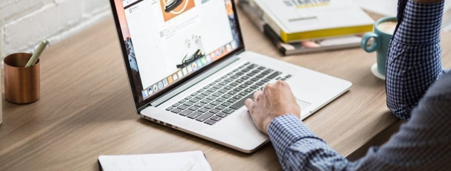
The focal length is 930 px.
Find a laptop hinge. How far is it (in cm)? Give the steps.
Pixel: (192, 81)
Opposite edges: (139, 110), (240, 51)
Apparent size = sqrt((240 - 139)^2 + (110 - 51)^2) = 117 px
True size: about 23.8 cm
Depth = focal length * true size / apparent size = 930 * 23.8 / 117 = 189.2 cm
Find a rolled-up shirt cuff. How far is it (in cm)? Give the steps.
Pixel: (287, 132)
Opposite edges: (269, 135), (309, 129)
Apparent size = sqrt((309 - 269)^2 + (135 - 129)^2) = 40 px
True size: about 7.3 cm
Depth = focal length * true size / apparent size = 930 * 7.3 / 40 = 169.7 cm
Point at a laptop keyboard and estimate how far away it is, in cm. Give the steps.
Pixel: (226, 94)
Opposite edges: (172, 112), (290, 75)
Apparent size = sqrt((290 - 172)^2 + (112 - 75)^2) = 124 px
True size: about 24.4 cm
Depth = focal length * true size / apparent size = 930 * 24.4 / 124 = 183.0 cm
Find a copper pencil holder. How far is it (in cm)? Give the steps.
Pixel: (21, 79)
Opposite edges: (17, 53), (24, 103)
Apparent size = sqrt((24 - 17)^2 + (103 - 53)^2) = 50 px
True size: about 9.9 cm
Depth = focal length * true size / apparent size = 930 * 9.9 / 50 = 184.1 cm
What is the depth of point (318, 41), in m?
2.081
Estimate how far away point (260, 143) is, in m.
1.678
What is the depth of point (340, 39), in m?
2.087
